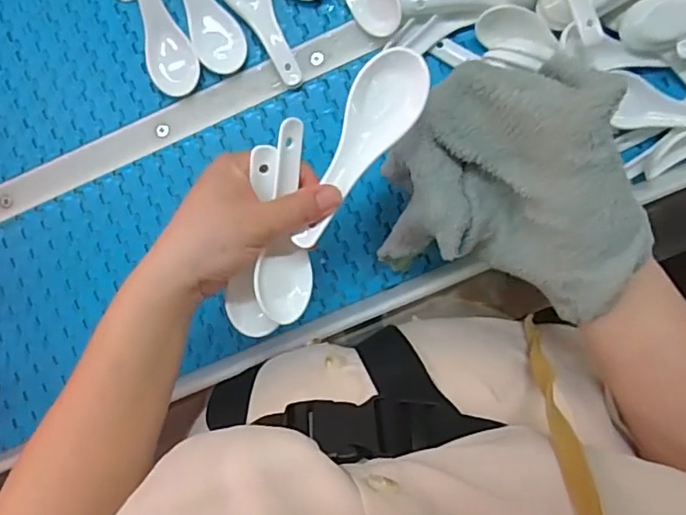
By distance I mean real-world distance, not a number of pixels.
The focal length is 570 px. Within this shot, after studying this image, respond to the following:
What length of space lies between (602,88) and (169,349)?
0.275m

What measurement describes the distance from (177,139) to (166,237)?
18.4 centimetres

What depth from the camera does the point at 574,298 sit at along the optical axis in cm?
36.7

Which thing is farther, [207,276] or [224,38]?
[224,38]

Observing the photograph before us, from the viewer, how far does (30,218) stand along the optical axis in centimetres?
47.2

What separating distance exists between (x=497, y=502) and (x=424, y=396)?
10.6 centimetres

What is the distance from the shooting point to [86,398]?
1.020ft

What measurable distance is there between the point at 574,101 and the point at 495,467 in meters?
0.192

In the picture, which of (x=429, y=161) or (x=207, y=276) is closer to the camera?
(x=207, y=276)

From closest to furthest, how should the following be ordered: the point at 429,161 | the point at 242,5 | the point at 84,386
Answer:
1. the point at 84,386
2. the point at 429,161
3. the point at 242,5

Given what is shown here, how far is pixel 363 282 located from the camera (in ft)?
1.635

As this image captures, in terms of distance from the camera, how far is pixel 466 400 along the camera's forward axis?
327 millimetres

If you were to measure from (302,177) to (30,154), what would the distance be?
284 mm

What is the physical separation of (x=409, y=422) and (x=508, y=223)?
0.144m

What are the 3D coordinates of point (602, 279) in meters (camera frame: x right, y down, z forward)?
(0.145, 0.012, 0.350)

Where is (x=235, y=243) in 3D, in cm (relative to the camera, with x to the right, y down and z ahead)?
(-6.1, -0.8, 31.6)

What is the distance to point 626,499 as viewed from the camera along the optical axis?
8.95 inches

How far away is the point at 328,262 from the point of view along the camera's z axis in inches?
19.29

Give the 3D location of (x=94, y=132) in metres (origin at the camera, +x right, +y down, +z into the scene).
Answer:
(-0.218, -0.110, 0.472)

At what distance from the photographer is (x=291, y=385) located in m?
0.346

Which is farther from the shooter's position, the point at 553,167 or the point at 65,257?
the point at 65,257

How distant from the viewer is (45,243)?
0.475m

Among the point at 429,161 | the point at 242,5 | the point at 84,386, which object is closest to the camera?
the point at 84,386
